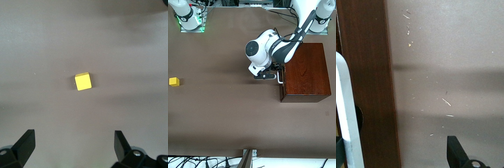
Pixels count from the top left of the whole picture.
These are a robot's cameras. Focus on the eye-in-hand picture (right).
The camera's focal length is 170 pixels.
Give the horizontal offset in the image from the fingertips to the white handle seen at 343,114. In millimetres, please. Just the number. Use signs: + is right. -39
